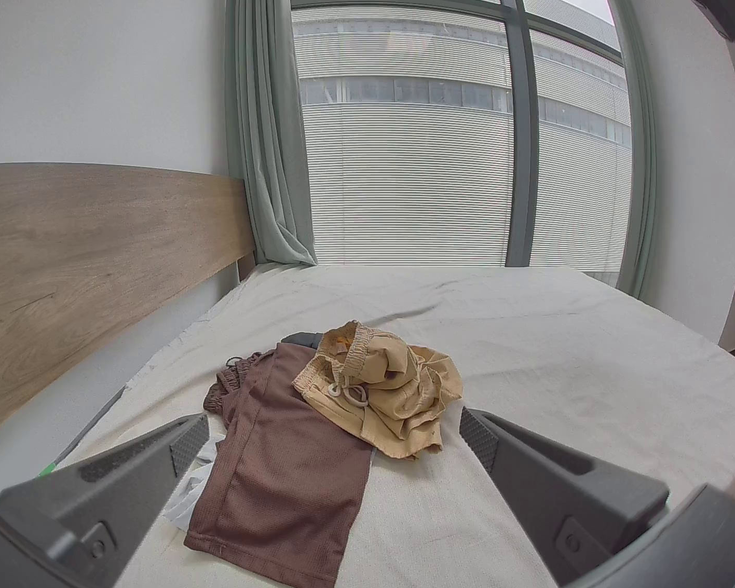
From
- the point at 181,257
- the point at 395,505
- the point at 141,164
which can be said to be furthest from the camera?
the point at 181,257

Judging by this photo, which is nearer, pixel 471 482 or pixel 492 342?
pixel 471 482

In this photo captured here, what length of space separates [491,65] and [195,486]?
2.195m

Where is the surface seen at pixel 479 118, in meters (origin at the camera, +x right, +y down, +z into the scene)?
(0.704, -1.033, 1.389)

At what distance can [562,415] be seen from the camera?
45.2 cm

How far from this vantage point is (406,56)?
1226 mm

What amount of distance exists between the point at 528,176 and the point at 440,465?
1648 millimetres

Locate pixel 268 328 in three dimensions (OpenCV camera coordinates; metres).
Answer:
(-0.283, 0.100, 0.736)

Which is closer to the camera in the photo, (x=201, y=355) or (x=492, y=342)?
(x=201, y=355)

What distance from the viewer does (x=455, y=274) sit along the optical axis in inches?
53.21

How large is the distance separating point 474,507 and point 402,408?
0.188m

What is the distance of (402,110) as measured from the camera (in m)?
1.325

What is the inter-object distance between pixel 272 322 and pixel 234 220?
66.0cm

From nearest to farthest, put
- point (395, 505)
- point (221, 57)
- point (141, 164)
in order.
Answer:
point (395, 505) → point (141, 164) → point (221, 57)

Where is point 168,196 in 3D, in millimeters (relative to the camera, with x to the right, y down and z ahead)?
(-593, -295, 646)

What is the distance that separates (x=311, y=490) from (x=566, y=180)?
79.51 inches

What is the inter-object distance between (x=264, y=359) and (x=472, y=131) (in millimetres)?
1648

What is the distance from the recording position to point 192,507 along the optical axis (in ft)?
0.745

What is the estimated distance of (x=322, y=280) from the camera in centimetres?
118.8

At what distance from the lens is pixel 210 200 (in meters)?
0.912

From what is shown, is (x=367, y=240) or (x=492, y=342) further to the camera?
(x=367, y=240)

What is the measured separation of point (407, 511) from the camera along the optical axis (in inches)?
11.82

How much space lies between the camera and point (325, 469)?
1.058ft
